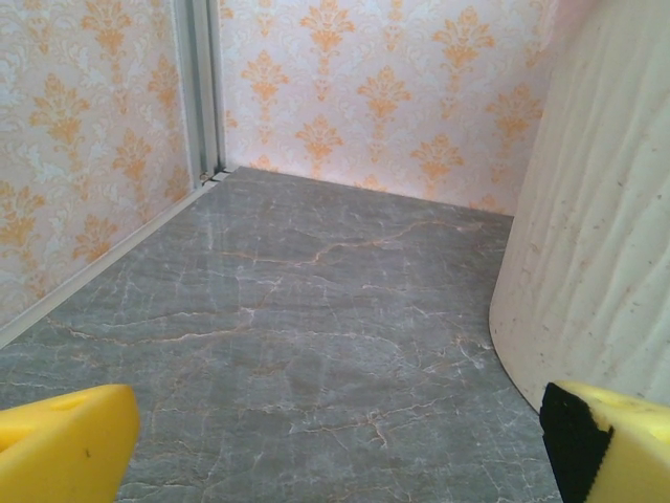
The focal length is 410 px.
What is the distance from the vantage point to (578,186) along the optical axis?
0.184 m

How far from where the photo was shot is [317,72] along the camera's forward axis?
1.535 feet

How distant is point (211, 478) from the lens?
0.623 feet

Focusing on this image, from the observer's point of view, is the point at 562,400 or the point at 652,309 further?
the point at 652,309

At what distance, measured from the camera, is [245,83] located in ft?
1.630

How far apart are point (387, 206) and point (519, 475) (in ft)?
0.955

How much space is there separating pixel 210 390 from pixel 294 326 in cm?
7.0

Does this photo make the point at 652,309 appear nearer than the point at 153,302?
Yes

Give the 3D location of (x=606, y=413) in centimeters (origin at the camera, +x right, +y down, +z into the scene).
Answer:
(4.9, 2.9, 7.3)

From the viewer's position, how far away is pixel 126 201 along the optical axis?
427 millimetres

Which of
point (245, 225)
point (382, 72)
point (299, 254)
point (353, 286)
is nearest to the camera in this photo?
point (353, 286)

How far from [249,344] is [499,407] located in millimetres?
154

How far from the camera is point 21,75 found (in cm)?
29.6

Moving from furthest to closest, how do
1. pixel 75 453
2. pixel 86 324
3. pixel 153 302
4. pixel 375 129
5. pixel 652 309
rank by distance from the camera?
pixel 375 129
pixel 153 302
pixel 86 324
pixel 652 309
pixel 75 453

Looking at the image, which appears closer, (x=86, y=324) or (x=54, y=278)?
(x=86, y=324)

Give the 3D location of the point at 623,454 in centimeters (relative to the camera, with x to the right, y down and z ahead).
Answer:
(4.9, 3.4, 6.8)

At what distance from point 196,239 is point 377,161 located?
24.5 centimetres

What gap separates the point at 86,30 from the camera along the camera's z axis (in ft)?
1.117

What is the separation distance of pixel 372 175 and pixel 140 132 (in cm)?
26.4

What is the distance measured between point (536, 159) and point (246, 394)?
207mm

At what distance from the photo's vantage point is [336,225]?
399 millimetres

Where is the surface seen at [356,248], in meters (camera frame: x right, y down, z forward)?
(0.024, -0.003, 0.366)

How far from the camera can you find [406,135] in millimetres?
476
